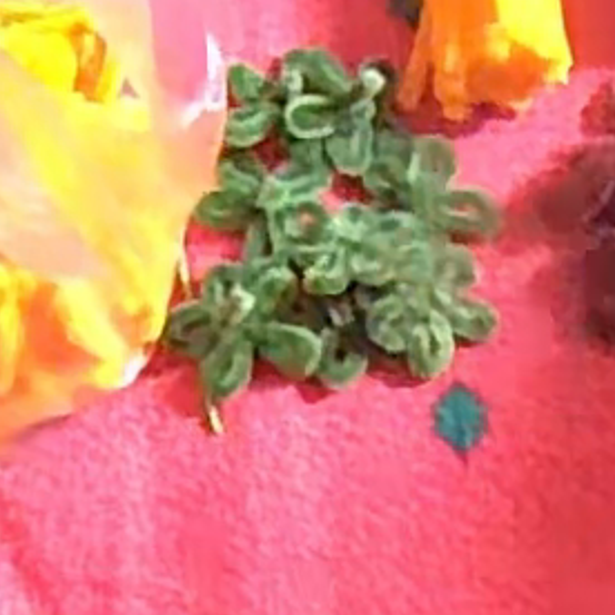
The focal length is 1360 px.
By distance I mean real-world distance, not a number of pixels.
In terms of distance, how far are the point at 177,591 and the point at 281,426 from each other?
5.9 cm

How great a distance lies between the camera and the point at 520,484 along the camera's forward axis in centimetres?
42.0

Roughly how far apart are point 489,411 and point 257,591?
3.54 inches

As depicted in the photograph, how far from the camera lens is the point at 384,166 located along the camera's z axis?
446mm

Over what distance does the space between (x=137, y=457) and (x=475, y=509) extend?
0.106m

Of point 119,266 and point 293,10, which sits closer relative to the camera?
point 119,266

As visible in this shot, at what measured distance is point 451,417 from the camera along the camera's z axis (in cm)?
42.5

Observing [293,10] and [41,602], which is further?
[293,10]

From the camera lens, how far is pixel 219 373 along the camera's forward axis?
42.9 centimetres

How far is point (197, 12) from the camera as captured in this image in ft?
1.214

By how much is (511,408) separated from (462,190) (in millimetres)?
73

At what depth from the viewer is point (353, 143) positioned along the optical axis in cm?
44.5

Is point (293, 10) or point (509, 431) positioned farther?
point (293, 10)

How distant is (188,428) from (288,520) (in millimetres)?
43

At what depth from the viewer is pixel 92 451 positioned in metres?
0.429

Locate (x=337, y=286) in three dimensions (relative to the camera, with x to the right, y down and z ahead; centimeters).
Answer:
(0.9, -0.7, 42.0)

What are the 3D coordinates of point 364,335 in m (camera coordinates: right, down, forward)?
(0.018, 0.009, 0.427)

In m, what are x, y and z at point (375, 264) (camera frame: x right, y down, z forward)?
(0.021, -0.014, 0.422)

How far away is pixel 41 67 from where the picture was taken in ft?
1.438

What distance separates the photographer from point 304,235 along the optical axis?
1.433 ft

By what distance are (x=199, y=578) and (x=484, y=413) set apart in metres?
0.101
